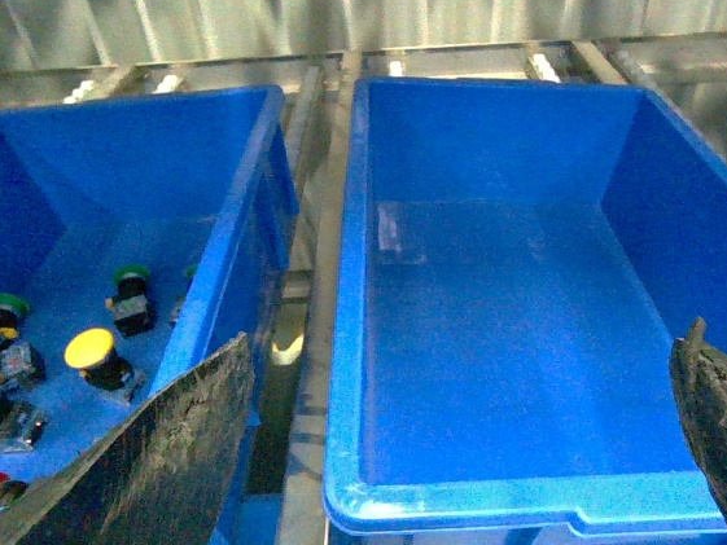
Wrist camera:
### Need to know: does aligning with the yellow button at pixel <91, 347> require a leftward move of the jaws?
yes

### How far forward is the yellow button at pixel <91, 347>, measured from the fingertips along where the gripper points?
25.1 centimetres

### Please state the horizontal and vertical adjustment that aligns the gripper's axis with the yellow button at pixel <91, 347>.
28.1 centimetres left, 22.4 centimetres down

